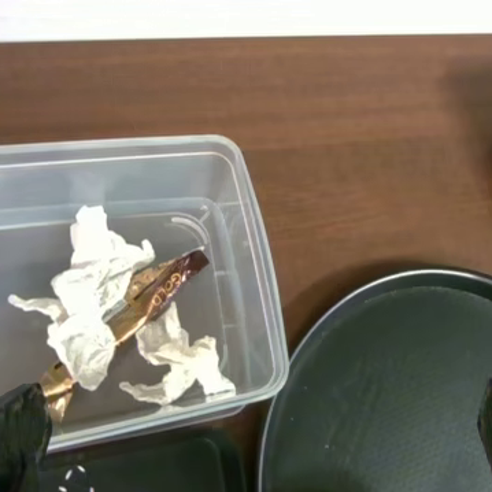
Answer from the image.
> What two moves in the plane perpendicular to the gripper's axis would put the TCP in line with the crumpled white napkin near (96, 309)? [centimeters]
Shift 12.5 cm to the left and 11.1 cm down.
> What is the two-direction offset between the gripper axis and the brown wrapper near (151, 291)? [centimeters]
To line the gripper up with the brown wrapper near (151, 291) in its own frame, it should move 9.1 cm to the left and 11.1 cm down.
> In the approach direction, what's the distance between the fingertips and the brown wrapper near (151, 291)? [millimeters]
That'd be 225 mm.
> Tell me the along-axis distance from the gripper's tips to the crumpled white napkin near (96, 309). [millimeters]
That'd be 200 mm.
